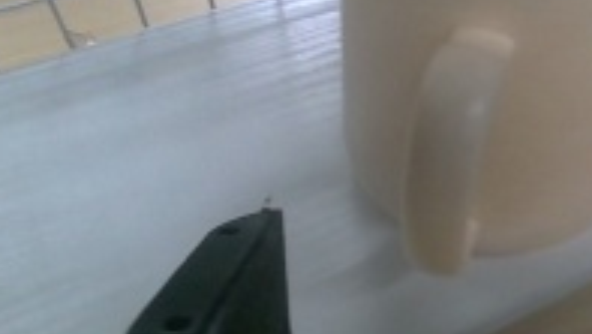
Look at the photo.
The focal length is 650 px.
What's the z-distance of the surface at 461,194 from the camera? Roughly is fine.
12 cm.
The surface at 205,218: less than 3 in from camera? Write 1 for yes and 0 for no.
0
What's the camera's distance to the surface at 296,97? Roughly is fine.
22 cm.
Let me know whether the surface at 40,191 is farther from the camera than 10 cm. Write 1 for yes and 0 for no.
1
